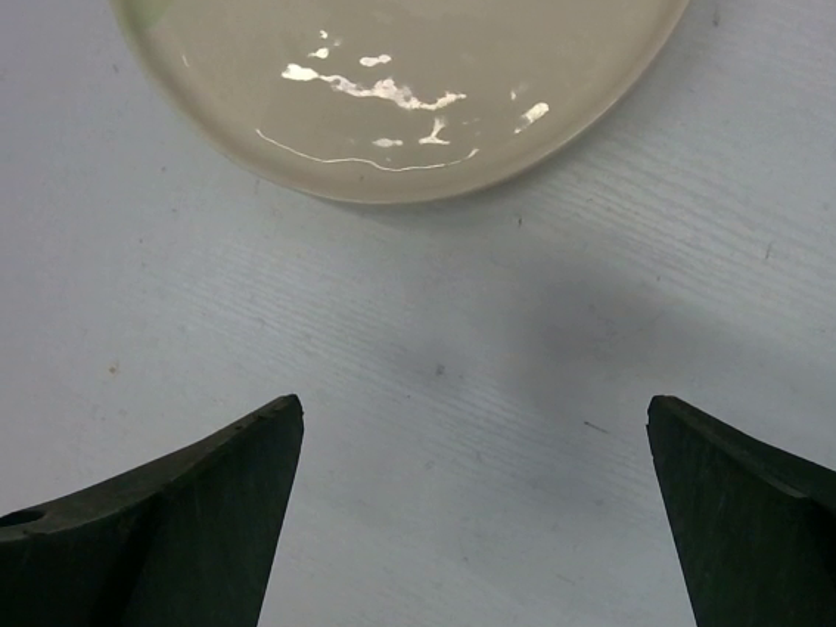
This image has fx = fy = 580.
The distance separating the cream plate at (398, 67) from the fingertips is 135 mm.
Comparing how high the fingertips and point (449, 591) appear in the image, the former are higher.
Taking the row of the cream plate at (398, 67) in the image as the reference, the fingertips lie below it.
